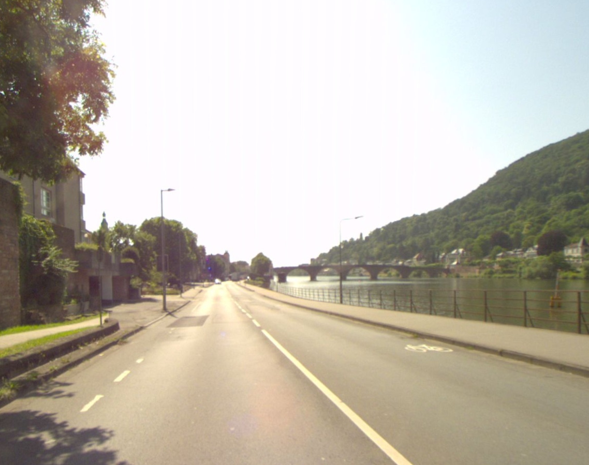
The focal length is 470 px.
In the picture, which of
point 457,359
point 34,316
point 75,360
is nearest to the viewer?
point 75,360

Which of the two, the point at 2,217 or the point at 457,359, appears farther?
the point at 2,217

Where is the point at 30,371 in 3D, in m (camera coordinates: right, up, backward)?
(-4.95, -2.57, -7.87)

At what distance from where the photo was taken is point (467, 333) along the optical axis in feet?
48.0

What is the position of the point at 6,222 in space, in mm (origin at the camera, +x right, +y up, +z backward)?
(-10588, 429, -15920)

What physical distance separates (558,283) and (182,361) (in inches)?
2924

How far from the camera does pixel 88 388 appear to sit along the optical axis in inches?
292

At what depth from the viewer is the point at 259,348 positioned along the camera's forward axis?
12084 millimetres

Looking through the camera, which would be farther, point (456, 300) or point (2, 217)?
point (456, 300)

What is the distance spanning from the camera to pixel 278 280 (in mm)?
71093

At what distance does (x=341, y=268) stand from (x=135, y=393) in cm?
3107

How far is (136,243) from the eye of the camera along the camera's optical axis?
5039 cm

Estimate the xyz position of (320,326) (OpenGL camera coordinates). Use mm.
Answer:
(847, -3708, -18622)

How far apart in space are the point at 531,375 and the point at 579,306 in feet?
13.1

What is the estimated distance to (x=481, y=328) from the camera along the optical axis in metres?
15.4

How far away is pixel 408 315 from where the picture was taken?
21455 millimetres

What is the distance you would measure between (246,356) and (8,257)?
1067cm

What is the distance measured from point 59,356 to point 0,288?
7702 mm

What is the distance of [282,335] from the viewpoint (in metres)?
15.2

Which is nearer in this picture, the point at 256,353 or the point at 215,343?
the point at 256,353

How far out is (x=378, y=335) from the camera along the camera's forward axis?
1556cm

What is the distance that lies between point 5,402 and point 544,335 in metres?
12.8

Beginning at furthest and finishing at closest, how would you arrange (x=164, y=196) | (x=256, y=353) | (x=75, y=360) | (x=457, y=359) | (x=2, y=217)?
(x=164, y=196) → (x=2, y=217) → (x=256, y=353) → (x=457, y=359) → (x=75, y=360)
